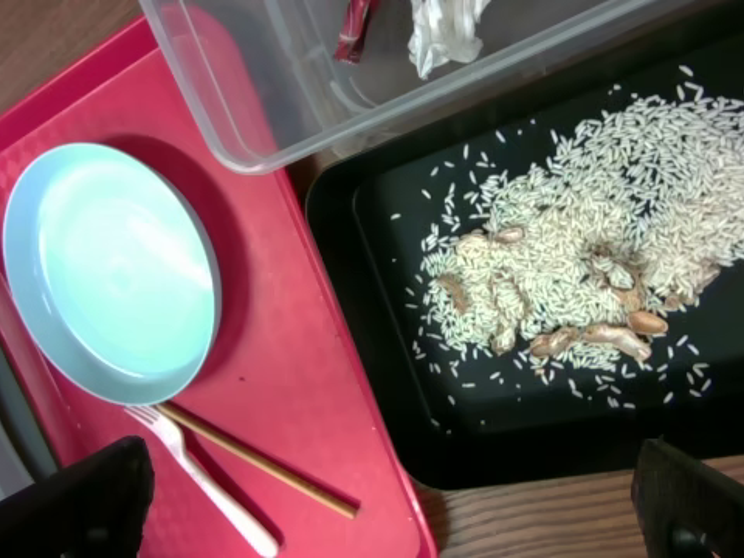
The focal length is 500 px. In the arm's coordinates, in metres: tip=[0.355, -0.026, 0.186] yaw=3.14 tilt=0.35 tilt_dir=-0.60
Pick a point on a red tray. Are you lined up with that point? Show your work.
Red tray: pixel (278, 389)
Going straight down, the gripper lands at: (495, 263)
Gap right in the picture: about -0.141 m
Gap up in the picture: about -0.099 m
Picture right, in the arm's axes = (cos(yaw), sin(yaw)) = (cos(3.14), sin(3.14)) = (-1.000, 0.002)
Picture up, in the arm's axes = (-sin(yaw), cos(yaw)) = (-0.002, -1.000)
Move = gap right * picture right + gap up * picture up = -0.141 * (-1.000, 0.002) + (-0.099) * (-0.002, -1.000) = (0.141, 0.099) m
Goal = tip + move = (0.355, -0.026) + (0.141, 0.099) = (0.496, 0.073) m
Distance to move = sqrt(0.141^2 + 0.099^2) = 0.172 m
Lined up (within 0.02 m)? 0.172 >= 0.02, so no
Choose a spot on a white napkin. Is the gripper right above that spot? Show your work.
White napkin: pixel (447, 22)
Going straight down, the gripper lands at: (495, 263)
Gap right in the picture: about -0.024 m
Gap up in the picture: about 0.115 m
Picture right, in the arm's axes = (cos(yaw), sin(yaw)) = (cos(3.14), sin(3.14)) = (-1.000, 0.002)
Picture up, in the arm's axes = (-sin(yaw), cos(yaw)) = (-0.002, -1.000)
Move = gap right * picture right + gap up * picture up = -0.024 * (-1.000, 0.002) + 0.115 * (-0.002, -1.000) = (0.024, -0.115) m
Goal = tip + move = (0.355, -0.026) + (0.024, -0.115) = (0.379, -0.141) m
Distance to move = sqrt(0.024^2 + (-0.115)^2) = 0.117 m
Lined up (within 0.02 m)? 0.117 >= 0.02, so no
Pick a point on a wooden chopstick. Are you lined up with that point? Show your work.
Wooden chopstick: pixel (329, 501)
Going straight down, the gripper lands at: (495, 263)
Gap right in the picture: about -0.104 m
Gap up in the picture: about -0.176 m
Picture right, in the arm's axes = (cos(yaw), sin(yaw)) = (cos(3.14), sin(3.14)) = (-1.000, 0.002)
Picture up, in the arm's axes = (-sin(yaw), cos(yaw)) = (-0.002, -1.000)
Move = gap right * picture right + gap up * picture up = -0.104 * (-1.000, 0.002) + (-0.176) * (-0.002, -1.000) = (0.104, 0.176) m
Goal = tip + move = (0.355, -0.026) + (0.104, 0.176) = (0.459, 0.150) m
Distance to move = sqrt(0.104^2 + 0.176^2) = 0.204 m
Lined up (within 0.02 m)? 0.204 >= 0.02, so no
